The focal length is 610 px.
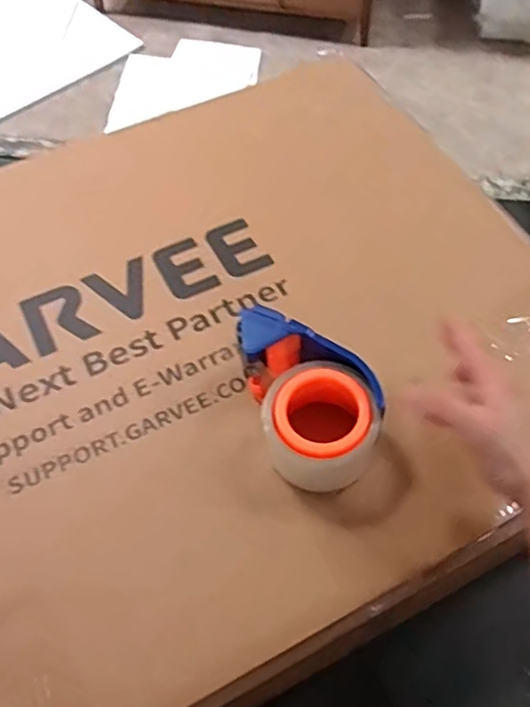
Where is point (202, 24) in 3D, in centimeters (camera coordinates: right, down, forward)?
(-24.2, -128.5, 251.7)

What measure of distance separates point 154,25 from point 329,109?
2.15 meters

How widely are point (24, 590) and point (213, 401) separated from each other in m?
0.21

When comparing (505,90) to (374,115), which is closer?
(374,115)

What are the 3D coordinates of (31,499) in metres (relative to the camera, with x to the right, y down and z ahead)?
(-0.186, 0.118, 0.490)

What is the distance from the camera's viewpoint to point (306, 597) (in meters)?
0.43

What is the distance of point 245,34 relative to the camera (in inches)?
98.65

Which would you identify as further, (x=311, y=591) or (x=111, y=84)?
(x=111, y=84)

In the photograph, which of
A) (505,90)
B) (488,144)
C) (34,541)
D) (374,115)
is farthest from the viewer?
(505,90)

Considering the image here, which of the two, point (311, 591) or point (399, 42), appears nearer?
point (311, 591)

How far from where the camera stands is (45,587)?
45.5cm

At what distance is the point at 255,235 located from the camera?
25.35 inches

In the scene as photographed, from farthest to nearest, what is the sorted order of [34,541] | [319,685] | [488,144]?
[488,144] → [319,685] → [34,541]

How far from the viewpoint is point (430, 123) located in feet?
7.25

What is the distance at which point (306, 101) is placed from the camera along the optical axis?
73.9 cm

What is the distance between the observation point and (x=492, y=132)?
2.16m

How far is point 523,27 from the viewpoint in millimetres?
2335

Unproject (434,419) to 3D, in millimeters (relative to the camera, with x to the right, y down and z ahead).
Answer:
(112, 44, 396)

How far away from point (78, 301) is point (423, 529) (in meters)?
0.38

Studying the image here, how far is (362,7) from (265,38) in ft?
1.28

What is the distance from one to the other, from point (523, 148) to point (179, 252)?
1.86 m

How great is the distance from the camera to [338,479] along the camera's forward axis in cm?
48.4

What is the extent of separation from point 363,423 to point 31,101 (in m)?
2.44
